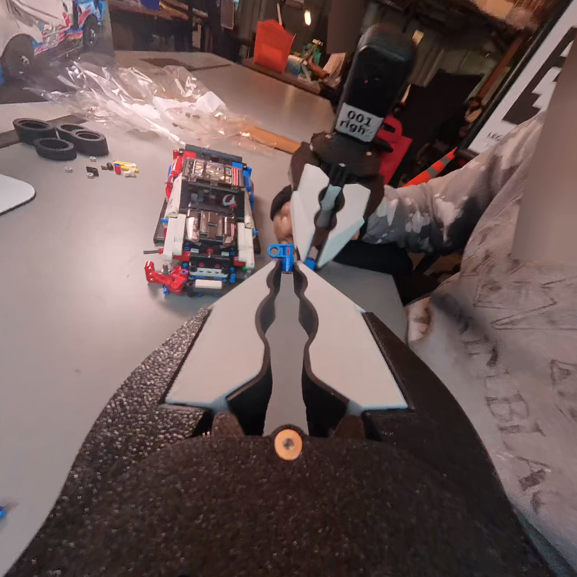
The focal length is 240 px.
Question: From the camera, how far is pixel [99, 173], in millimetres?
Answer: 350 millimetres, roughly.

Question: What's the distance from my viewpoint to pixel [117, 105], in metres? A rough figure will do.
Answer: Roughly 0.45 metres from the viewpoint.

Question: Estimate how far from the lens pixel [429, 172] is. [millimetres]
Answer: Around 2175 millimetres.

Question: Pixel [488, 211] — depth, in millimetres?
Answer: Looks like 282 millimetres.

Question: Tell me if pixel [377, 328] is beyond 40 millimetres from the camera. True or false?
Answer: True.

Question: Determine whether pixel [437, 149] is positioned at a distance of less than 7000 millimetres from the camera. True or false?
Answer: True.

